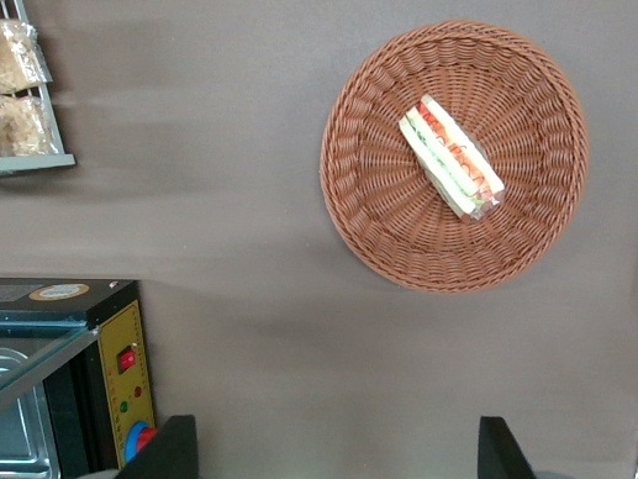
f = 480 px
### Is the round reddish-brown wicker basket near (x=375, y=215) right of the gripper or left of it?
right

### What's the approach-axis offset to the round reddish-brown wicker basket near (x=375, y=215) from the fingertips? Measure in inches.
about 17.1 inches

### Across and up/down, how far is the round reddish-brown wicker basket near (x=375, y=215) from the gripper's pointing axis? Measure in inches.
0.5 inches right, 1.9 inches up

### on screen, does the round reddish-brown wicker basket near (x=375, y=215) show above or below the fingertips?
above

